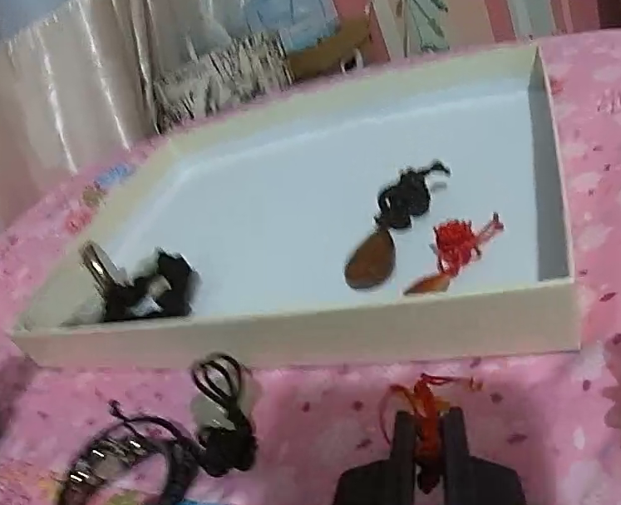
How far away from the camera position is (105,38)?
2.247ft

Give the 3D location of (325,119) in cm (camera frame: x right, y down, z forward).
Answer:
(0.9, -10.4, 39.3)

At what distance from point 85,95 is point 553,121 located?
701 mm

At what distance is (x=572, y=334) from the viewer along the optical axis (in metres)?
0.150

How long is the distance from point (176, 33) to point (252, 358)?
0.903m

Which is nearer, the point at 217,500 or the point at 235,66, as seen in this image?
the point at 217,500

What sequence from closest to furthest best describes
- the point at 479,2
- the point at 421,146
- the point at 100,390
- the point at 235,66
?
the point at 100,390 → the point at 421,146 → the point at 235,66 → the point at 479,2

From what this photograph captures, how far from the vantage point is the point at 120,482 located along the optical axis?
0.648 ft

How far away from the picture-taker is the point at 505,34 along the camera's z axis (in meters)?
0.972

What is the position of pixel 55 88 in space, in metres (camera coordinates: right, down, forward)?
(-0.403, -0.250, 0.693)

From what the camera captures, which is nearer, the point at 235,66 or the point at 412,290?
the point at 412,290

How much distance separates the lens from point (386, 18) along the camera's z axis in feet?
3.441

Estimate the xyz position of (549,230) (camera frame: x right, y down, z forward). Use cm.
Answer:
(10.1, -1.1, 20.3)

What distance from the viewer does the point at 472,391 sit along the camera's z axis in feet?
0.529

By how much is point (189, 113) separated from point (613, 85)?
0.698m

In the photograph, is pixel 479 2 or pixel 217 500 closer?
pixel 217 500

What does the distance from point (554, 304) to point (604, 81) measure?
8.93 inches

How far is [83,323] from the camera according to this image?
12.15 inches

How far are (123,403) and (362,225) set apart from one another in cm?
15.5

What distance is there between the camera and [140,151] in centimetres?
56.3

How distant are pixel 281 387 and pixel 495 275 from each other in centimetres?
9.9

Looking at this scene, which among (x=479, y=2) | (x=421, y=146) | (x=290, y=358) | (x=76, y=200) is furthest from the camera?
(x=479, y=2)

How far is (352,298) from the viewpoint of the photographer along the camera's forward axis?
227mm
